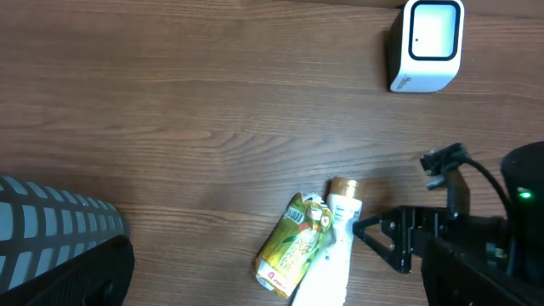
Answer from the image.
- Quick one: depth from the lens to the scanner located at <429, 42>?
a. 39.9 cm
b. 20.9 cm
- a. 39.9 cm
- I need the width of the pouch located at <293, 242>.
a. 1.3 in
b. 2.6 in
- b. 2.6 in
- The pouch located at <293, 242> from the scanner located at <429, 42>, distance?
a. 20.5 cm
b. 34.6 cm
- b. 34.6 cm
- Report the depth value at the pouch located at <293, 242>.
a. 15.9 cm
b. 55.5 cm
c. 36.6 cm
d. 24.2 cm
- c. 36.6 cm
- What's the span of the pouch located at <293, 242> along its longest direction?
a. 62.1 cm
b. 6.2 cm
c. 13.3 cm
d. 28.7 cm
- c. 13.3 cm
